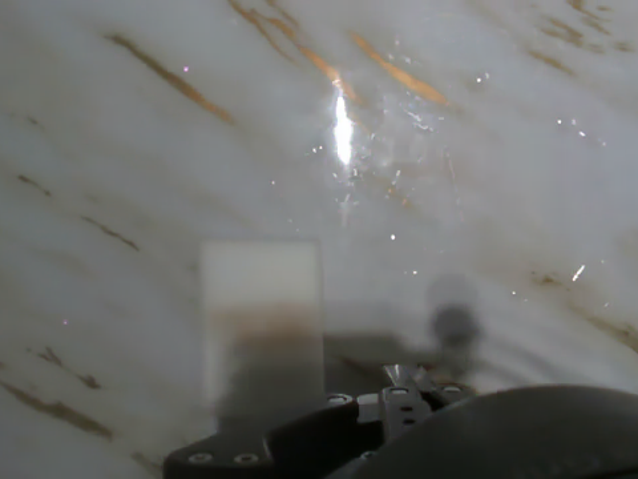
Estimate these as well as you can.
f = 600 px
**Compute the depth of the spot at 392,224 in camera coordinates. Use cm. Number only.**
35.1

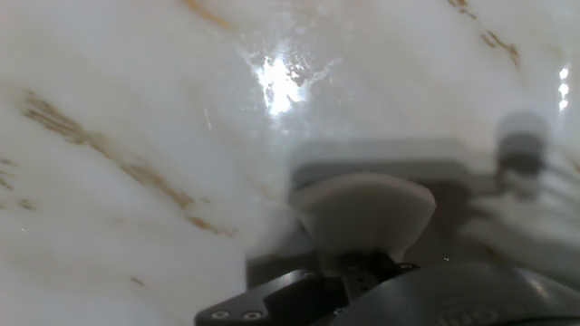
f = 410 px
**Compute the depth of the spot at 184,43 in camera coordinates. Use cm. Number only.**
21.5

